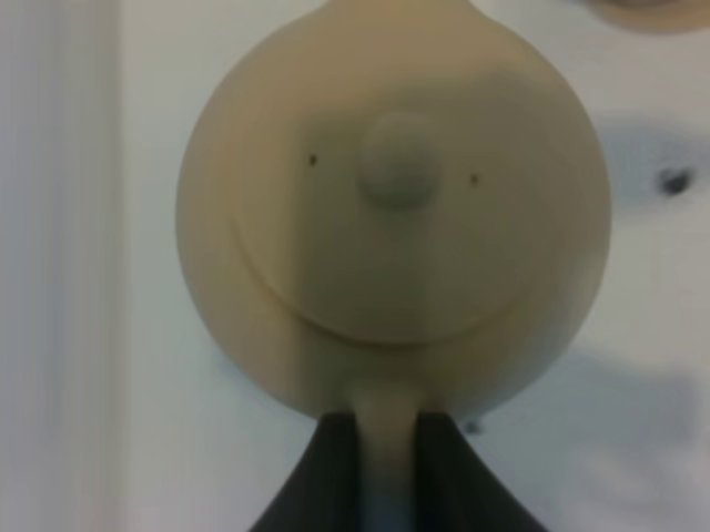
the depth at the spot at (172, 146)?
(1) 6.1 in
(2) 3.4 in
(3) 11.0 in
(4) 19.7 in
3
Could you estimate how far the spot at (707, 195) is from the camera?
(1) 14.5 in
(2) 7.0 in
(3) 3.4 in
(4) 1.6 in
2
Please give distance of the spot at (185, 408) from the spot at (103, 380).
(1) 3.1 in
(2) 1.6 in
2
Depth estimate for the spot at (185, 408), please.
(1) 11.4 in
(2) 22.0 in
1
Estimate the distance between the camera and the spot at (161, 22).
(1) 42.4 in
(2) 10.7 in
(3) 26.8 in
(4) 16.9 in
2
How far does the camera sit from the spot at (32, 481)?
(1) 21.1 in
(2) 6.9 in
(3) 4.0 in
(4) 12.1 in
4
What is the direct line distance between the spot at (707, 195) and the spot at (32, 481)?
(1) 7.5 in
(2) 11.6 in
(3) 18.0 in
2
